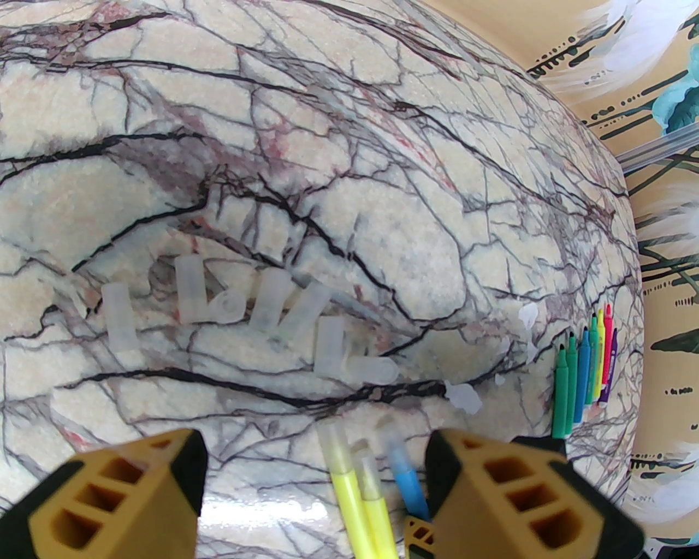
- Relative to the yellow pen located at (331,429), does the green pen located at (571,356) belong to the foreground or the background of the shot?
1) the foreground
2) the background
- 2) the background
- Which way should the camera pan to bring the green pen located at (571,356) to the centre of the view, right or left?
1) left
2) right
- 2) right
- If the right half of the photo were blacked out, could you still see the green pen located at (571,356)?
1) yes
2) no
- 2) no
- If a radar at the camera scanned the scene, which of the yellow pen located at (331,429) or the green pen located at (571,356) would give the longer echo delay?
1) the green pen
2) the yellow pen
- 1) the green pen
